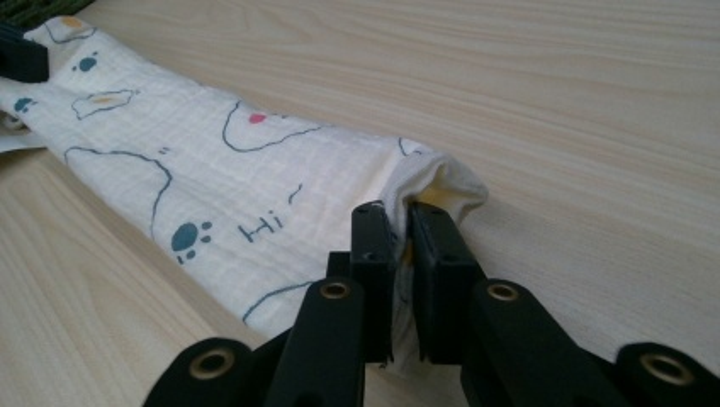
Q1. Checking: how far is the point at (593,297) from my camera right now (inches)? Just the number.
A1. 4.3

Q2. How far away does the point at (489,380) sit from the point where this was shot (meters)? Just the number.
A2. 0.062

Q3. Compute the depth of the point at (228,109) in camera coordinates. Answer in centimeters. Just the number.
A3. 17.2

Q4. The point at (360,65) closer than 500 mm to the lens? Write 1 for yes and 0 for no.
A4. 1

